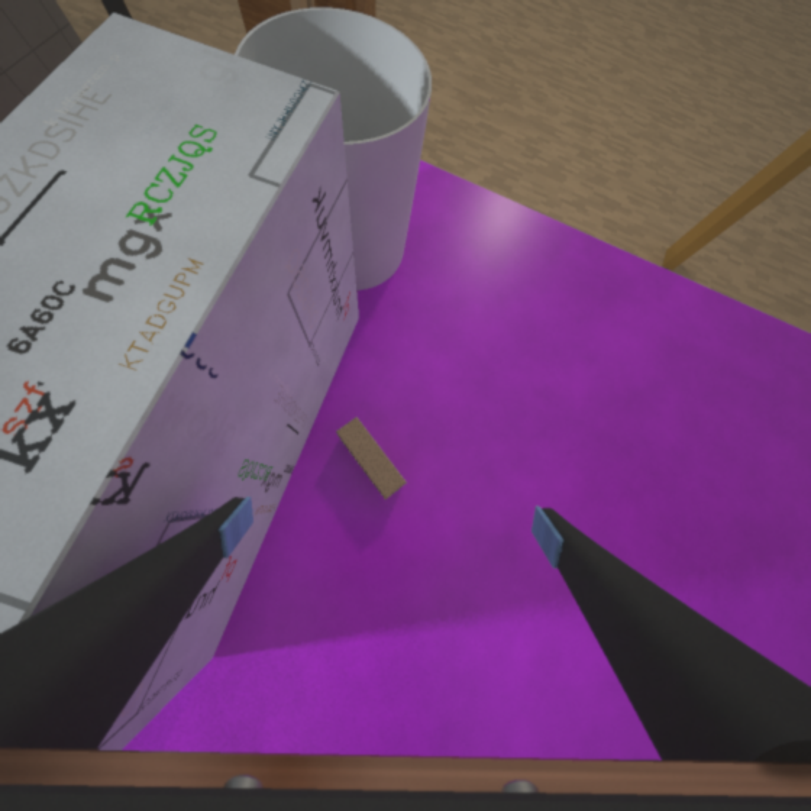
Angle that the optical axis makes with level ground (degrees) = 73
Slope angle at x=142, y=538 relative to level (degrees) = 90
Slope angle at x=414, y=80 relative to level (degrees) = 89
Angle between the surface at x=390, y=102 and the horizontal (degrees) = 88
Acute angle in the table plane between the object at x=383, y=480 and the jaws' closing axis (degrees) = 50
